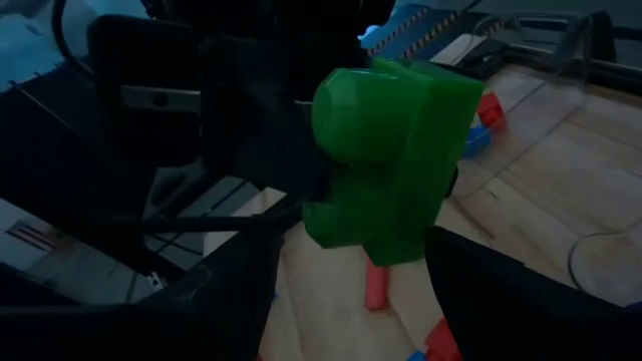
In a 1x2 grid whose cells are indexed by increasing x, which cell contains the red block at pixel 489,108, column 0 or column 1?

column 1

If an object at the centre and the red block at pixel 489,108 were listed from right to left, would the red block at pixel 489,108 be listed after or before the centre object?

before

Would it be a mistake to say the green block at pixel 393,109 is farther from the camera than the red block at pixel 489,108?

yes

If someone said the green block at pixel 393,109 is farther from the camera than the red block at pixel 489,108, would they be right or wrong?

wrong

